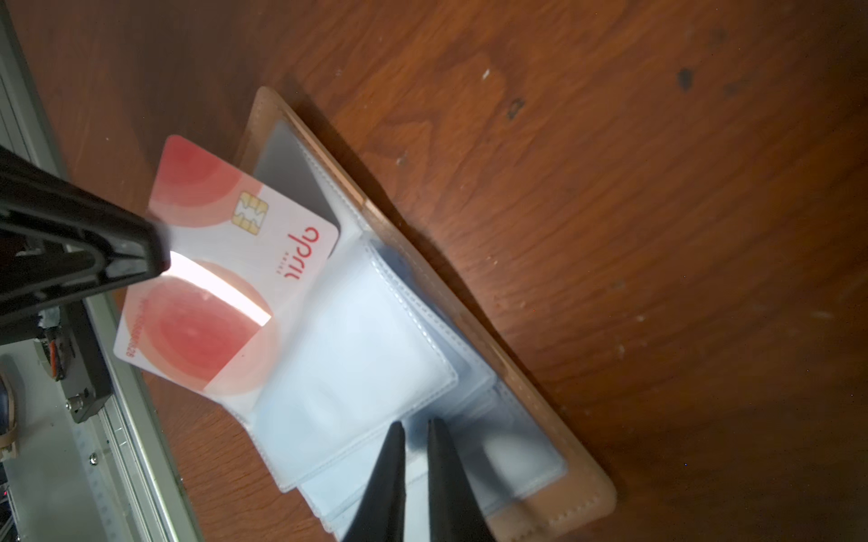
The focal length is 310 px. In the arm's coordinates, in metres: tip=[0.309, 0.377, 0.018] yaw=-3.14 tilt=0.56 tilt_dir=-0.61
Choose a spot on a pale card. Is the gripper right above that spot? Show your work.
Pale card: pixel (224, 263)
Where the gripper would land: (427, 420)
Gap right in the picture ≈ -0.065 m
Gap up in the picture ≈ 0.048 m
Picture right, in the arm's axes = (cos(yaw), sin(yaw)) = (cos(-3.14), sin(-3.14)) = (-1.000, -0.002)
Picture up, in the arm's axes = (-sin(yaw), cos(yaw)) = (0.002, -1.000)
Move = gap right * picture right + gap up * picture up = -0.065 * (-1.000, -0.002) + 0.048 * (0.002, -1.000) = (0.065, -0.048) m
Target = tip + move = (0.309, 0.377) + (0.065, -0.048) = (0.374, 0.329) m
Length of the move = sqrt(0.065^2 + (-0.048)^2) = 0.081 m
Lined up (within 0.02 m)? 0.081 >= 0.02, so no
